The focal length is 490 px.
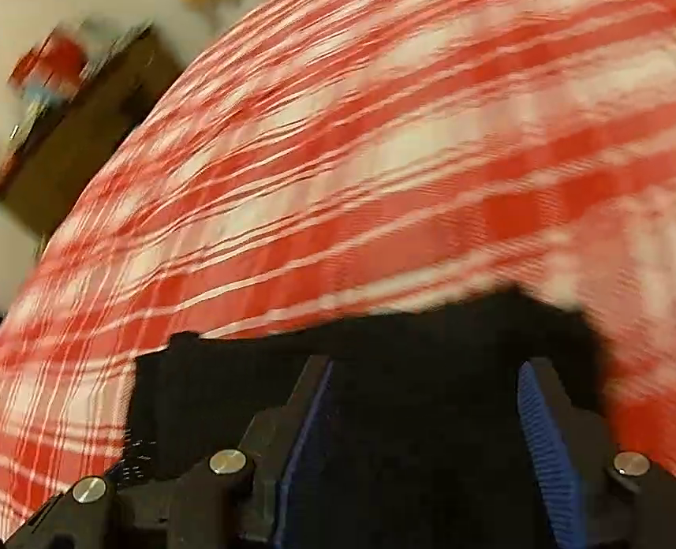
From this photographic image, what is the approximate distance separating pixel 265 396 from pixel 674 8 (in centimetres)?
38.8

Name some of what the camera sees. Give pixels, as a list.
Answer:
- black pants [420, 526]

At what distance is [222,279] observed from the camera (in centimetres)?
37.8

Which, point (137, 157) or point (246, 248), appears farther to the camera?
point (137, 157)

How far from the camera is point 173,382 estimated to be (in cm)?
27.7

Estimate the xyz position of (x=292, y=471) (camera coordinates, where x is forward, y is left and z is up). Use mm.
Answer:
(84, 9, -36)

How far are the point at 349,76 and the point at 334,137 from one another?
125 mm

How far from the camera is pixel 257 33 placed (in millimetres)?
1021

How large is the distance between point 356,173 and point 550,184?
16.0 cm

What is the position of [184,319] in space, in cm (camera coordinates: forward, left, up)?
(37.7, 12.4, -3.6)

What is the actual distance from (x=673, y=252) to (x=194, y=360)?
0.25m

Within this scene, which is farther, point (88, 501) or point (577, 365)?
point (577, 365)

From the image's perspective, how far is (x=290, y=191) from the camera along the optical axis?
0.40m

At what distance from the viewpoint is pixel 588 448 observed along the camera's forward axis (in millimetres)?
77

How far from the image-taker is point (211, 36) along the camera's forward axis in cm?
239.8

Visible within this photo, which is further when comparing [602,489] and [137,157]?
[137,157]

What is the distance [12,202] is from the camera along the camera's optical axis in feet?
6.45

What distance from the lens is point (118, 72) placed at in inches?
85.25
